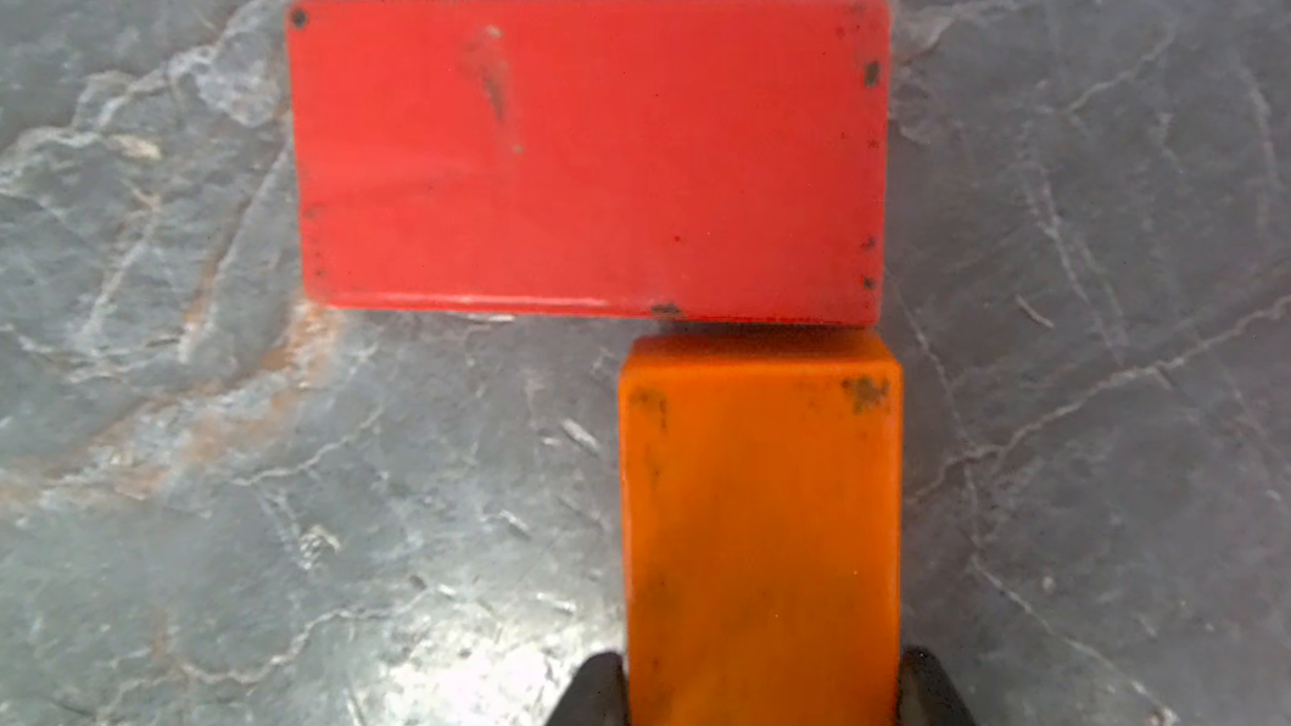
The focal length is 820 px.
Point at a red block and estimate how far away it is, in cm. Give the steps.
Pixel: (588, 158)
Endpoints: (296, 160), (884, 160)
Size in the image = 884 - 296 = 588 px
True size: about 6.1 cm
Distance from the camera = focal length * true size / size in the image = 820 * 6.1 / 588 = 8.5 cm
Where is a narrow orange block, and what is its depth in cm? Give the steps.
Pixel: (759, 506)
Endpoints: (629, 666), (898, 666)
Size in the image = 898 - 629 = 269 px
True size: about 2.8 cm
Distance from the camera = focal length * true size / size in the image = 820 * 2.8 / 269 = 8.5 cm
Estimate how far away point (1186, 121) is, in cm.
9.3
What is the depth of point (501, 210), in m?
0.085
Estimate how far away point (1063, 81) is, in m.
0.094
